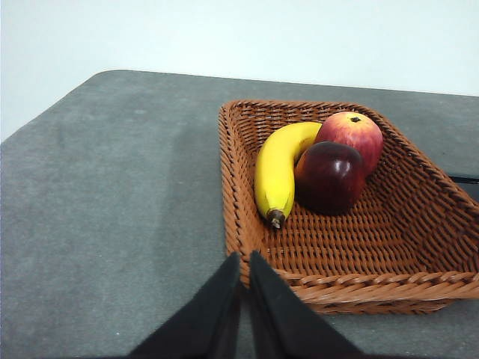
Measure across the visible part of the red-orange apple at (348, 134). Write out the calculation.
Real size: about 6.8 cm
Opposite edges: (326, 119), (380, 156)
Size in the image = sqrt((380 - 326)^2 + (156 - 119)^2) = 65 px
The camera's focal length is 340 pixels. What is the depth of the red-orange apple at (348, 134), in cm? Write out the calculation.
Depth = focal length * real size / size in the image = 340 * 6.8 / 65 = 35.6 cm
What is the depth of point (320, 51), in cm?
68.7
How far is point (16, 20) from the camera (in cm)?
63.1
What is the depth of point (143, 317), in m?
0.235
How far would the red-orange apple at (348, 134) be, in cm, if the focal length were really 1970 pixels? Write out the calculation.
Depth = focal length * real size / size in the image = 1970 * 6.8 / 65 = 206.1 cm
